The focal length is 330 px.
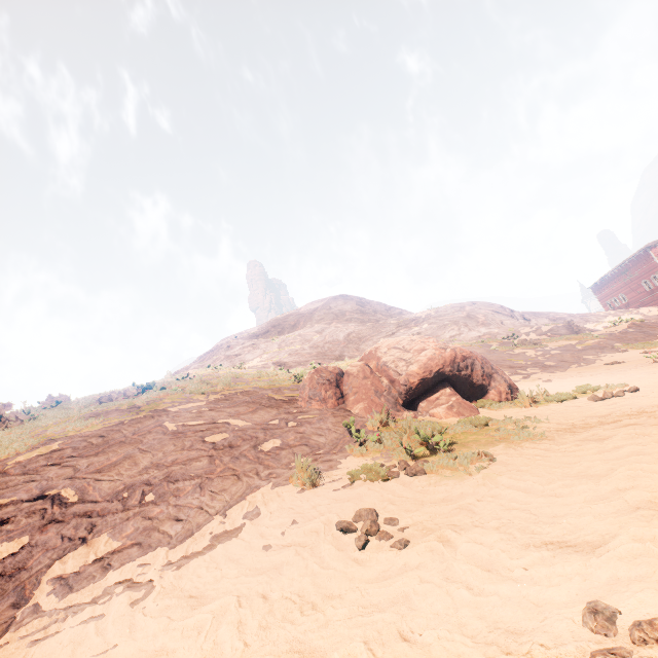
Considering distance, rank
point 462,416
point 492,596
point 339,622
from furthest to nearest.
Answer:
point 462,416, point 339,622, point 492,596

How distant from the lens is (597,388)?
745cm

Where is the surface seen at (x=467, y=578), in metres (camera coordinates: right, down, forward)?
(0.97, 1.75, 2.31)

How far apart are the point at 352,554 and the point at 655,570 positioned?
7.16 ft

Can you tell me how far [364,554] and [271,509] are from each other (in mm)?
1826

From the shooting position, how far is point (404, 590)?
2.41 m

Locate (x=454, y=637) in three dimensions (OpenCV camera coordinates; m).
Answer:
(0.69, 1.70, 1.81)

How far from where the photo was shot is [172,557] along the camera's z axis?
3699 mm

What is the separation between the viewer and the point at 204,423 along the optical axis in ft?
23.9

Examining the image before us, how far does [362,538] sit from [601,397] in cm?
606

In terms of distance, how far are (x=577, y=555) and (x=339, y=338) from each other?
2994 cm

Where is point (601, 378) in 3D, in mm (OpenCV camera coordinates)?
(7273, 1329, 8766)

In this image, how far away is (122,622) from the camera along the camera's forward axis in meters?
2.88

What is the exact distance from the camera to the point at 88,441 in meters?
6.56

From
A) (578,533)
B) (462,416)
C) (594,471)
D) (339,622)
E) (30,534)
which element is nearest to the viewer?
(339,622)

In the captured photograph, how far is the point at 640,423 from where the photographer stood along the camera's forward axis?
4.58 metres

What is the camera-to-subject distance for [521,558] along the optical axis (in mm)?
2307

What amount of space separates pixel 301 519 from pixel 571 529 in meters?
2.80

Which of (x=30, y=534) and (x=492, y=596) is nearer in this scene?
(x=492, y=596)

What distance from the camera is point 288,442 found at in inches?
254

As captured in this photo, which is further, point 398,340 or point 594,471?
point 398,340

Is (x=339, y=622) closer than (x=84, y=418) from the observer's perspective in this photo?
Yes

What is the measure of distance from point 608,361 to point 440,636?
51.1 feet
